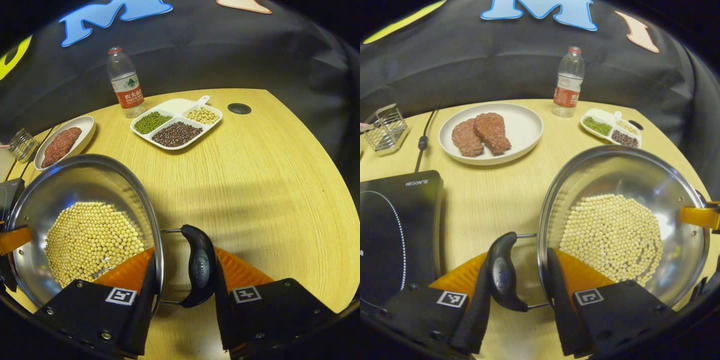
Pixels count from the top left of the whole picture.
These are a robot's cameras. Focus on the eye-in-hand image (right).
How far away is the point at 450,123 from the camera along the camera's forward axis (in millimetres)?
293

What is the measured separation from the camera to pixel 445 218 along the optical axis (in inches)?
7.48

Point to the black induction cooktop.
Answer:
(383,230)

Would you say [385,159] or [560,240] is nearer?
[560,240]

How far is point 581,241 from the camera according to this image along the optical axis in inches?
7.41

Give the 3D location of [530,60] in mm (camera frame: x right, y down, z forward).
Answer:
(-9, -373, 320)

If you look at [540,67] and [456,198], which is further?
[540,67]

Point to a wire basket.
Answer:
(385,130)

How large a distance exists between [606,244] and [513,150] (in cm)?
23.1

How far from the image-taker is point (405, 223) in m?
0.12

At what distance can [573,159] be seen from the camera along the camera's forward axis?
17.1cm

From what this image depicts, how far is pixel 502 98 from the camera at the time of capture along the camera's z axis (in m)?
0.41

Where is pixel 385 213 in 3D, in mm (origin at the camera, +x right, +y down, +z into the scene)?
(-185, 48, 122)

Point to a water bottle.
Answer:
(567, 82)

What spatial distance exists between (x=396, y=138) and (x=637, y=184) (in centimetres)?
49.6

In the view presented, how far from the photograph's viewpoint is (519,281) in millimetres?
157

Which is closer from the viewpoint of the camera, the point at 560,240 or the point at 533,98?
the point at 560,240

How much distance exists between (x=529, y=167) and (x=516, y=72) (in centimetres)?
33.1

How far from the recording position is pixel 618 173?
0.722 feet

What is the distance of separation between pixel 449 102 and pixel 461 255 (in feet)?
1.51
